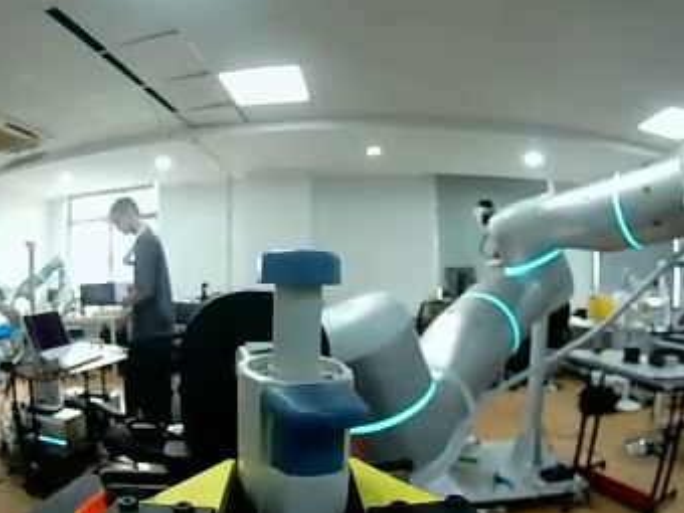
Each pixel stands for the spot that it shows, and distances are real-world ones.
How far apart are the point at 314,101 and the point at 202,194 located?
252.6cm

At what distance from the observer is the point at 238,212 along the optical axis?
5.347 m

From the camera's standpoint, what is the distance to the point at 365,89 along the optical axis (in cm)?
328.4

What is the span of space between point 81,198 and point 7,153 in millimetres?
2105

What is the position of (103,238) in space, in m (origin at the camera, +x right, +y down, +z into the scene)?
(-3.366, -0.329, 5.421)

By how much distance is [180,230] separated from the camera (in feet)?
17.539

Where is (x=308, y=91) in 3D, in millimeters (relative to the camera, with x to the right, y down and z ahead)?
(-238, -1346, 3290)

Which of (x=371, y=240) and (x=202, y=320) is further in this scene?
(x=371, y=240)

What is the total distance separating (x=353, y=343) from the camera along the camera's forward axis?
330mm

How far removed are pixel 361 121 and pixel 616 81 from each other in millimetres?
2295

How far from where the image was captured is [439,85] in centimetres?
318.1

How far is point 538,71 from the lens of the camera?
2.753 m

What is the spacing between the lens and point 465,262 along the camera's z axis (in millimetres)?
5358

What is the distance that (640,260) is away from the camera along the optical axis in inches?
205.76

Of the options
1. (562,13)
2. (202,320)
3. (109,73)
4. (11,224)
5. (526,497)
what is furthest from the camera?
(11,224)

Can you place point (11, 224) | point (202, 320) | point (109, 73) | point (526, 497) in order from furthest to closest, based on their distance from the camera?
point (11, 224) → point (109, 73) → point (526, 497) → point (202, 320)

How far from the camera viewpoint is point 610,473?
6.719 ft

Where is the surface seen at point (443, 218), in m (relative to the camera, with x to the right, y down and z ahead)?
(1.315, -0.505, 5.418)

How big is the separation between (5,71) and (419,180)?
4.683m

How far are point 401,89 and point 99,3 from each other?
2.323m

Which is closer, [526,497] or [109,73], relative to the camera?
[526,497]

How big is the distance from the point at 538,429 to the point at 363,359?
2286 millimetres
